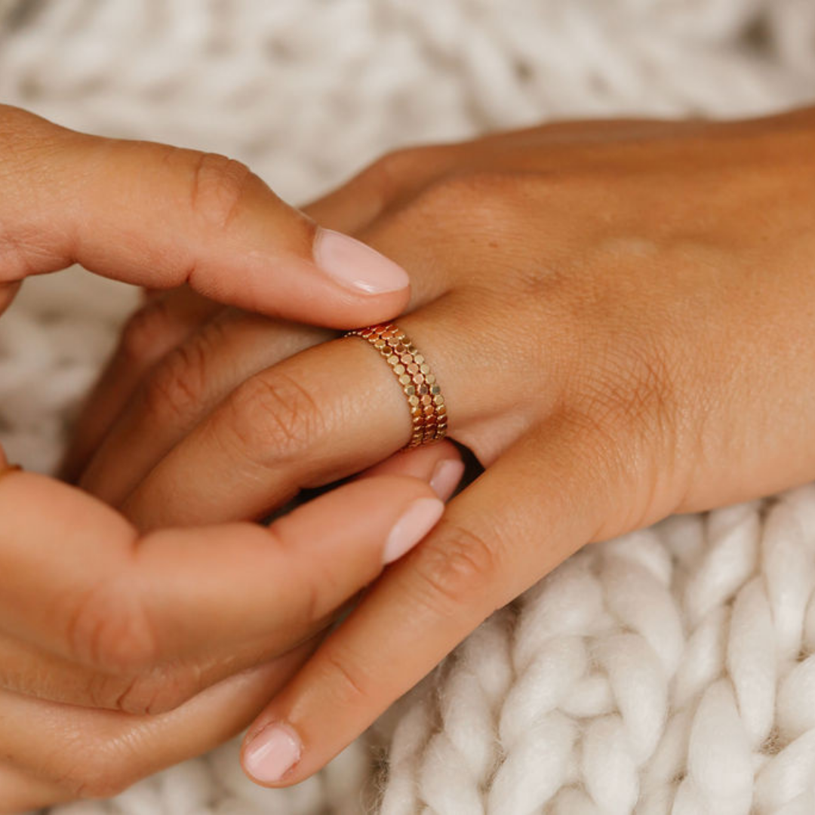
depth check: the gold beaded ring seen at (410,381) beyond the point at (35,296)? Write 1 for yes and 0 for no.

0

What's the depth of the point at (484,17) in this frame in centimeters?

34.5

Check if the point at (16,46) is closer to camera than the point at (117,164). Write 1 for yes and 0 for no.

0

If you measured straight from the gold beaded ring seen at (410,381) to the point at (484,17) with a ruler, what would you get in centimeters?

13.5

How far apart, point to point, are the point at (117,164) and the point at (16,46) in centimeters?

11.3

